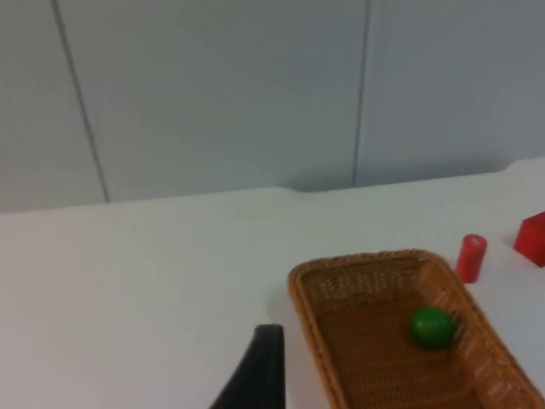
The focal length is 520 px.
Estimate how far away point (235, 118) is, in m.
0.797
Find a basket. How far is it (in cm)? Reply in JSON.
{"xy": [356, 302], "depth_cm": 63.3}
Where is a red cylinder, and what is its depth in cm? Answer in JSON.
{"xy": [473, 243], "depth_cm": 65.5}
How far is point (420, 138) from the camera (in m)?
0.877
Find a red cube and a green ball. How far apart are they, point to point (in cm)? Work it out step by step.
Red cube: at (530, 239), depth ~ 71.3 cm
Green ball: at (432, 325), depth ~ 56.0 cm
Offset across the image ~ 19.8 cm
Depth offset = 71.3 - 56.0 = 15.3 cm
Total distance = sqrt(offset across the image**2 + depth offset**2) = sqrt(19.8**2 + 15.3**2) = 25.0 cm
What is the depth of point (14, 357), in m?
0.583
